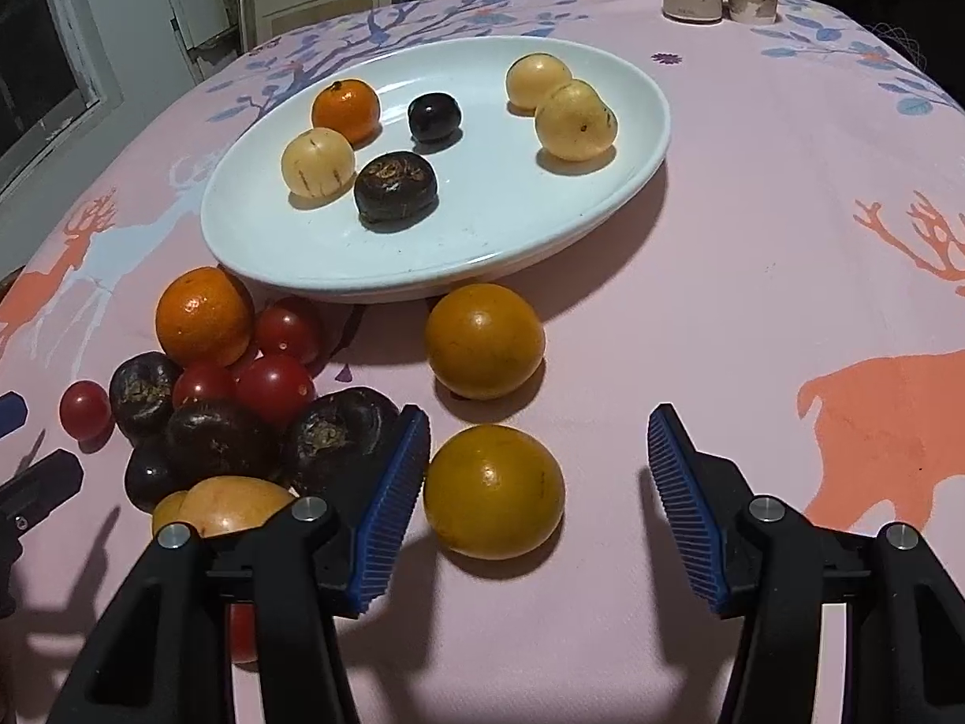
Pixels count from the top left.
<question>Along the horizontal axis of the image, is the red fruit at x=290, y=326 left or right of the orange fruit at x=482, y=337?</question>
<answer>left</answer>
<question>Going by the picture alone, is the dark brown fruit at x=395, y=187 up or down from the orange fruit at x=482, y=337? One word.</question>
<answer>up</answer>
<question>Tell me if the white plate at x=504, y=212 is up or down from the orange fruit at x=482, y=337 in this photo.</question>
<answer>up</answer>
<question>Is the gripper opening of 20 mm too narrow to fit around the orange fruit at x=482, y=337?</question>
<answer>yes</answer>
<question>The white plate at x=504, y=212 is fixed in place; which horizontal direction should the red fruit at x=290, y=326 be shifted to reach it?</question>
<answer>right</answer>
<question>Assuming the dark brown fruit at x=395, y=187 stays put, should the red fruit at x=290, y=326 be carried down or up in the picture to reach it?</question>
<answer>up</answer>
